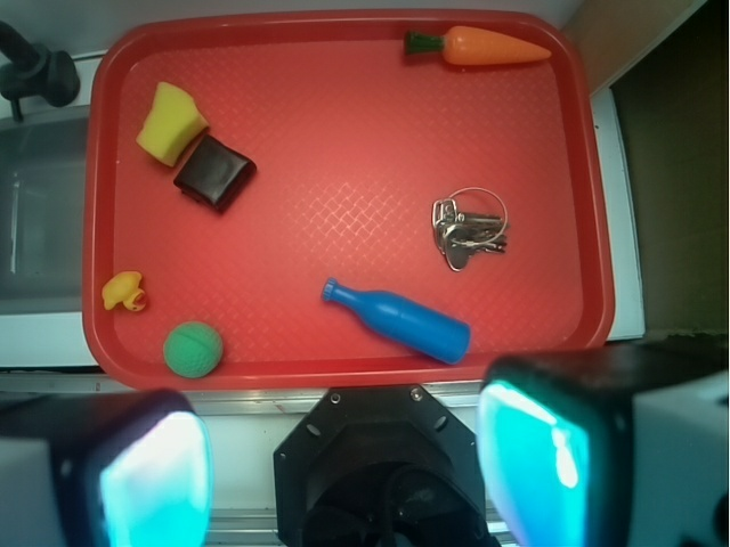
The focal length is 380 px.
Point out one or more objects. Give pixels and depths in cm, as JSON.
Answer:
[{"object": "blue bottle", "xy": [400, 321], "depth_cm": 27.2}]

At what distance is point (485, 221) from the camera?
0.30m

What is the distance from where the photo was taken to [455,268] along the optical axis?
0.971ft

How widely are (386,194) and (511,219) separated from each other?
10.4 centimetres

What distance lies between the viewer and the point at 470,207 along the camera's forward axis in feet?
0.99

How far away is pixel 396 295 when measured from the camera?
28.3cm

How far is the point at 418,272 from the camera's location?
29.8 cm

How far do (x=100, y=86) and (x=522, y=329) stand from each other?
0.40m

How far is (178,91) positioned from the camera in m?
0.28

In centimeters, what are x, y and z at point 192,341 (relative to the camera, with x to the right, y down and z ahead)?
(-11.1, 4.5, 26.7)

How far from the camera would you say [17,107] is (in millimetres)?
309

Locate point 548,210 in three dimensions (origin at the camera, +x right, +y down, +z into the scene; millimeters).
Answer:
(165, -56, 302)

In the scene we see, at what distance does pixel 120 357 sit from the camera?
28.3cm

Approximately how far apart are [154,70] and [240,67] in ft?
0.24

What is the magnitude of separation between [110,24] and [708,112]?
470 millimetres
